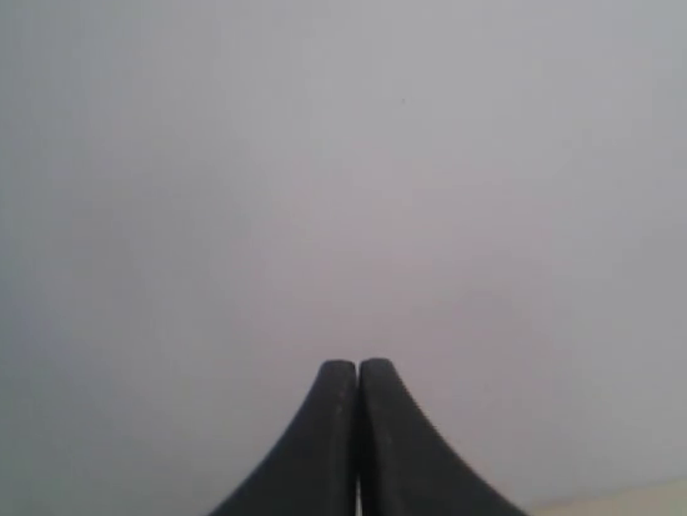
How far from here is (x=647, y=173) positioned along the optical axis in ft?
2.00

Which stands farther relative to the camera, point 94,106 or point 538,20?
point 94,106

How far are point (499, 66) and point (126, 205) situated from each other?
510 mm

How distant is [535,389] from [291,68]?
1.522ft

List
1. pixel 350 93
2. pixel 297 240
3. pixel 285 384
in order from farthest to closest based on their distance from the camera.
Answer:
1. pixel 285 384
2. pixel 297 240
3. pixel 350 93

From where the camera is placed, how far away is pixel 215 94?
2.445 ft

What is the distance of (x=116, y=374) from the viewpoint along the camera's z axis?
90.9 cm

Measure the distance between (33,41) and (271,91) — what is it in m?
0.34

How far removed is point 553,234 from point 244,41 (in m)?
0.41

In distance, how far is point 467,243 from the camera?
27.26 inches

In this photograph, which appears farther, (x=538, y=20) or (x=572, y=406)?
(x=572, y=406)

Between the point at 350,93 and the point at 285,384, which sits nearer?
the point at 350,93

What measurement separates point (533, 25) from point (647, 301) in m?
0.31

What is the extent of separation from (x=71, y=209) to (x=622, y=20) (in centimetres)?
71.8

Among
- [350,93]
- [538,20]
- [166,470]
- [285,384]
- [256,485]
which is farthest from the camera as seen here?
[166,470]

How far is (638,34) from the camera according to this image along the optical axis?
0.58 m

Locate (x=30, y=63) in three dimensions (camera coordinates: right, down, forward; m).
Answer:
(-0.412, -0.257, 0.814)

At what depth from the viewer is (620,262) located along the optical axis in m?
0.64

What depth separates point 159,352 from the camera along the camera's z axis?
0.87 m

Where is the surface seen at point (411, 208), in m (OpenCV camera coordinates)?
(0.078, -0.057, 0.702)

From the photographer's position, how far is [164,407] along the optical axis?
895 mm

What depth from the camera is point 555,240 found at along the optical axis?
0.66 metres

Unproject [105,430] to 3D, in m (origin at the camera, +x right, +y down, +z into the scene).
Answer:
(-0.356, 0.257, 0.944)
